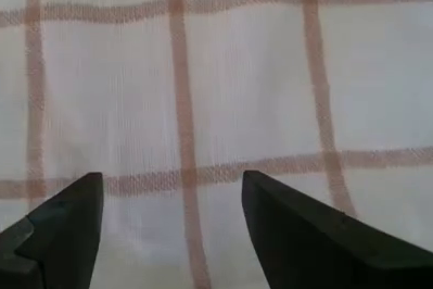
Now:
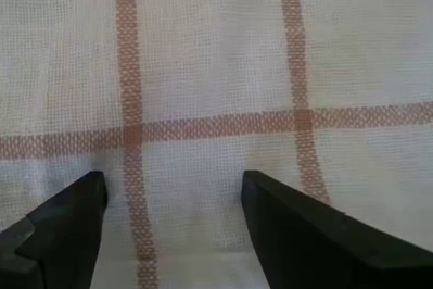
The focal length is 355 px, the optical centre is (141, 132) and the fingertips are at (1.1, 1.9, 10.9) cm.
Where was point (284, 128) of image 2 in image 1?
[316, 169]
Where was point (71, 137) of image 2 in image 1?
[140, 179]
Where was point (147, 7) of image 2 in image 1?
[197, 70]
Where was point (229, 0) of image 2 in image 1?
[265, 63]
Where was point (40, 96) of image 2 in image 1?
[111, 141]
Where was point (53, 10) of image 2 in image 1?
[122, 72]
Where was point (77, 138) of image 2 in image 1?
[145, 180]
